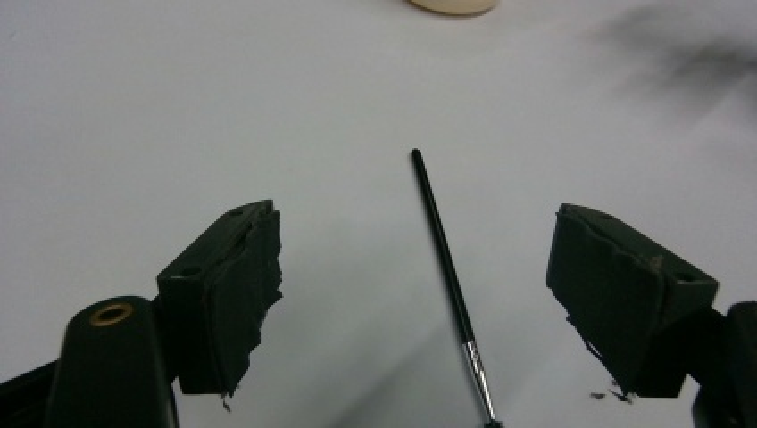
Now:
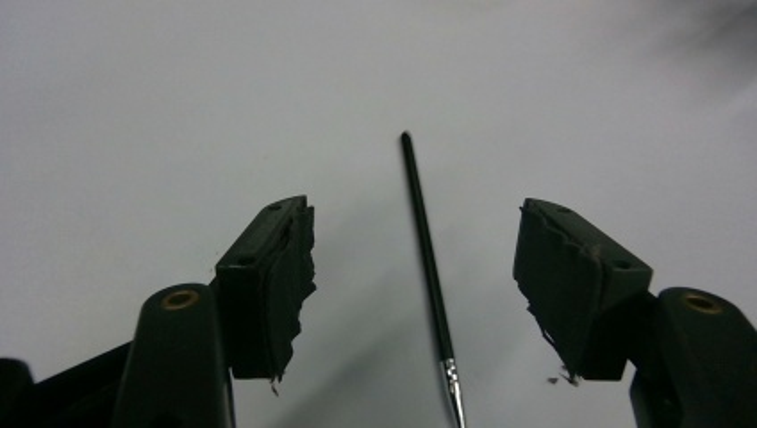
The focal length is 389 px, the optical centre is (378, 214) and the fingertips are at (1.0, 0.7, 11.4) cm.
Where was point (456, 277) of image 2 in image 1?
[475, 282]
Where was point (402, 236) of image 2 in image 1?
[420, 245]
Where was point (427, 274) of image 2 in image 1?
[447, 280]
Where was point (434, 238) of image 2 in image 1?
[452, 248]
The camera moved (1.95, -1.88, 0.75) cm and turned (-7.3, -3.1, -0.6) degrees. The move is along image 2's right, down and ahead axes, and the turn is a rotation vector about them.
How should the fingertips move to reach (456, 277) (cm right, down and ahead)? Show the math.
Same point in image 1: (475, 282)
Lens distortion: small
With the camera's turn undone = (475, 282) rotated by (7.3, 3.1, 0.6) degrees = (496, 234)
Shift in y = 234 − 277 = -43 px
Pixels from centre = 234 − 214 = 20 px
Depth = (focal length × move down − pixels from centre × move ahead) / shift = (389 × (-1.88) − 20 × 0.75) / (-43) = (-731.32 − 15) / (-43) = -746.32 / (-43) = 17.4 cm
Right of the camera = (x − centre x) × depth / focal length = (456 − 378) × 17.4 / 389 = 3.5 cm
Down from the camera = (y − centre y) × depth / focal length = (277 − 214) × 17.4 / 389 = 2.8 cm
From the fingertips = (right, down, depth) − fingertips = (3.5, 2.8, 17.4) − (1.0, 0.7, 11.4) = (2.5, 2.1, 6.0) cm
Would closing now pinch that exact spot? no
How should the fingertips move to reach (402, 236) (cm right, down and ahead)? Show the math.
Same point in image 1: (420, 245)
Lens distortion: small
With the camera's turn undone = (420, 245) rotated by (7.3, 3.1, 0.6) degrees = (441, 196)
Shift in y = 196 − 236 = -40 px
Pixels from centre = 196 − 214 = -18 px
Depth = (focal length × move down − pixels from centre × move ahead) / shift = (389 × (-1.88) − (-18) × 0.75) / (-40) = (-731.32 − (-13.5)) / (-40) = -717.82 / (-40) = 17.9 cm
Right of the camera = (x − centre x) × depth / focal length = (402 − 378) × 17.9 / 389 = 1.1 cm
Down from the camera = (y − centre y) × depth / focal length = (236 − 214) × 17.9 / 389 = 1.0 cm
From the fingertips = (right, down, depth) − fingertips = (1.1, 1.0, 17.9) − (1.0, 0.7, 11.4) = (0.1, 0.3, 6.5) cm
Would closing now pinch that exact spot? no
